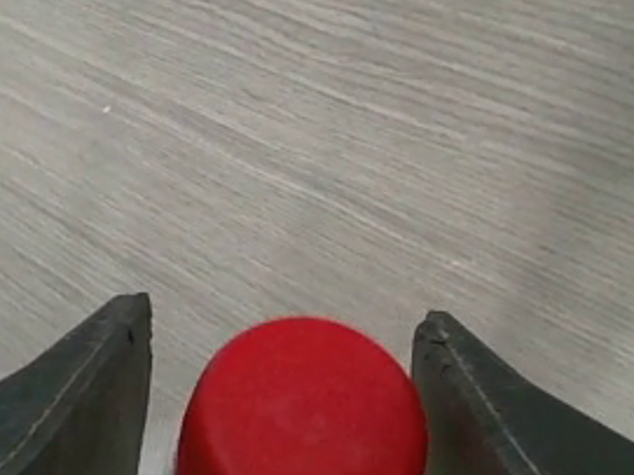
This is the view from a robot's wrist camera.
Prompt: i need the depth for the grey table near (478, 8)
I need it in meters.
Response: 0.280

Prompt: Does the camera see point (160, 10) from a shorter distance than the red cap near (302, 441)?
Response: no

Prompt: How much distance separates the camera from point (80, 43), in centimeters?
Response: 37.9

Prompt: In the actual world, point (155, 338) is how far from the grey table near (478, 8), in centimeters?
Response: 18.3

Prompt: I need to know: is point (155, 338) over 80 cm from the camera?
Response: no

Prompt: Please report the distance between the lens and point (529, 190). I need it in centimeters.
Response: 27.7

